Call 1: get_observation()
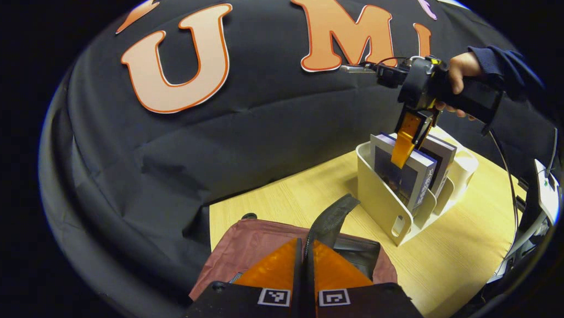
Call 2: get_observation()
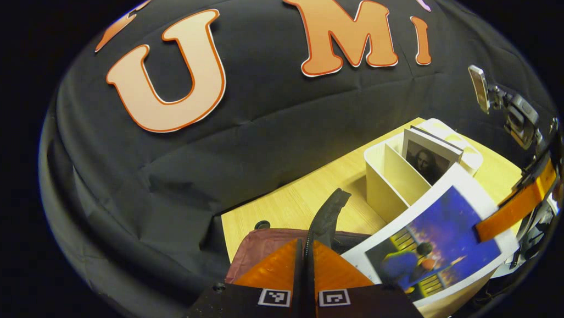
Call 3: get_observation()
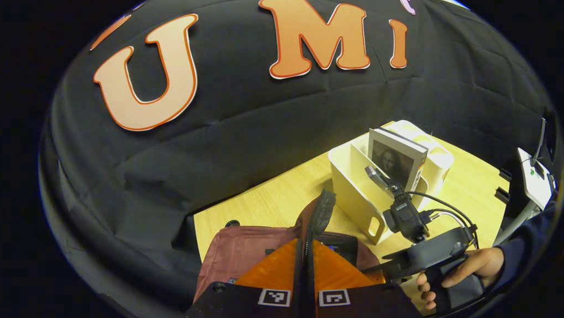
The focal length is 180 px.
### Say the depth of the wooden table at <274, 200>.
Approximately 59.8 cm.

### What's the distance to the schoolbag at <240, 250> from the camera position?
Around 35.8 cm.

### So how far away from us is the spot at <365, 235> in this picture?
I'd estimate 40.2 cm.

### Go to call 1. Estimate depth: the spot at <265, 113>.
It's 45.9 cm away.

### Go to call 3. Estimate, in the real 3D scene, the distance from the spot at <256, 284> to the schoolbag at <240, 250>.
The distance is about 34.3 cm.

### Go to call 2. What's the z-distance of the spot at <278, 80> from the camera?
The camera is 37.8 cm from the spot at <278, 80>.

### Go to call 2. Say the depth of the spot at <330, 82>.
42.5 cm.

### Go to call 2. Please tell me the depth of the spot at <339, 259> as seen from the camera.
It's roughly 9.6 cm from the lens.

